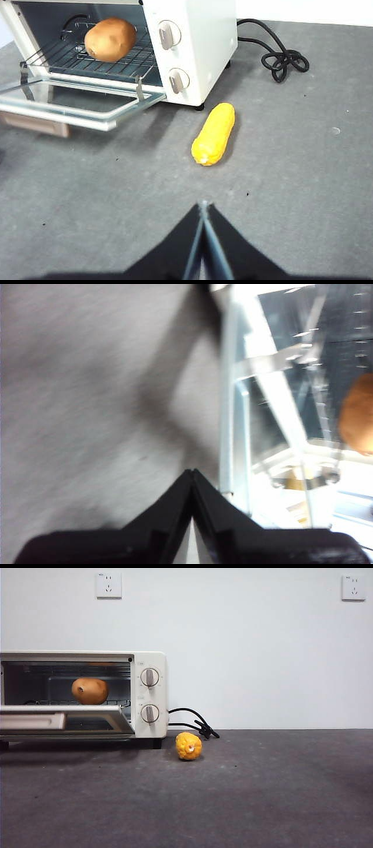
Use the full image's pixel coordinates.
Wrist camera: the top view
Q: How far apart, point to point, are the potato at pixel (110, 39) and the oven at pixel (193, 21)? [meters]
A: Approximately 0.141 m
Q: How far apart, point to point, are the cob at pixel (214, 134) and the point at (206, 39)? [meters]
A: Approximately 0.155 m
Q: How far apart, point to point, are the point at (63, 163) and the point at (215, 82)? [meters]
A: Approximately 0.285 m
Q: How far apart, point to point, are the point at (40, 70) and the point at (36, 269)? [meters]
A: Approximately 0.395 m
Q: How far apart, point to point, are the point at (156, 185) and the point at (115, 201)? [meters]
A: Approximately 0.060 m
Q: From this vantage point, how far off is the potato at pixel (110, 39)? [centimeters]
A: Approximately 51.3 cm
